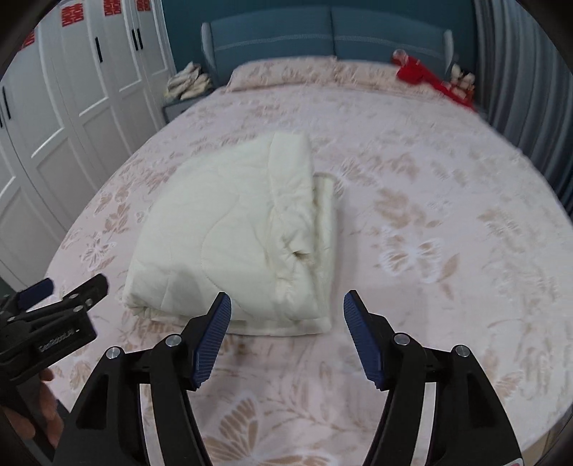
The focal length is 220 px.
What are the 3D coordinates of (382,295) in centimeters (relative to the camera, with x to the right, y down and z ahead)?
(11.9, 6.8, 25.6)

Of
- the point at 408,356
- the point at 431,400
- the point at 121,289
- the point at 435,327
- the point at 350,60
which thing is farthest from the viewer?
the point at 350,60

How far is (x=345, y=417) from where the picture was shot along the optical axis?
169 mm

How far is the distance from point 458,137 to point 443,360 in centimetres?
87.4

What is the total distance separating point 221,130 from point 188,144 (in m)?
0.118

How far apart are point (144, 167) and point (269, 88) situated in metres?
0.882

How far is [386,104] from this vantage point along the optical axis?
77.5 cm

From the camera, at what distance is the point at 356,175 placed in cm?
41.9

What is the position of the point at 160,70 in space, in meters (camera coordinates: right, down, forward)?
(-1.076, -1.441, 1.231)

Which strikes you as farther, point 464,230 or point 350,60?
point 350,60

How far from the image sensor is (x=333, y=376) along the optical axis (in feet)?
0.660

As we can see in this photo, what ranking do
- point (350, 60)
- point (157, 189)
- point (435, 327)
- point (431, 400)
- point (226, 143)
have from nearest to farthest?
point (431, 400)
point (435, 327)
point (157, 189)
point (226, 143)
point (350, 60)

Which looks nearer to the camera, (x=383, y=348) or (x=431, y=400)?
(x=383, y=348)

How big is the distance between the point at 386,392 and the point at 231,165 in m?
0.326

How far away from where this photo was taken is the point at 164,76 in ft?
4.285

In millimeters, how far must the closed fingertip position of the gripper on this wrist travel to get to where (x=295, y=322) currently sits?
101

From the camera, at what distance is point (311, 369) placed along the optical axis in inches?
8.22

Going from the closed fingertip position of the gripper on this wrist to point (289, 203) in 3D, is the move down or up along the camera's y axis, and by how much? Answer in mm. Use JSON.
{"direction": "up", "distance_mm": 74}

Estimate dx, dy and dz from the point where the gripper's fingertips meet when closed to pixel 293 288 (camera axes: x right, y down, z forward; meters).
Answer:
(0.003, 0.001, 0.043)

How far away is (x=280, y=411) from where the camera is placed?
0.180m

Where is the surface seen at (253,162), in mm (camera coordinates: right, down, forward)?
(-44, -98, 264)

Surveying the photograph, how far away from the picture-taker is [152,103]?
1.267m

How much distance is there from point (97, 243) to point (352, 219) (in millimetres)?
535

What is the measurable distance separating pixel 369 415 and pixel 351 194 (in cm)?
34.3

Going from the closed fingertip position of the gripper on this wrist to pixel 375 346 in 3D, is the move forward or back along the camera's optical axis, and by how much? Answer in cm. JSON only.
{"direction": "back", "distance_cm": 5.6}

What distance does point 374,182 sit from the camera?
0.401m

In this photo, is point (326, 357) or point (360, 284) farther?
point (360, 284)
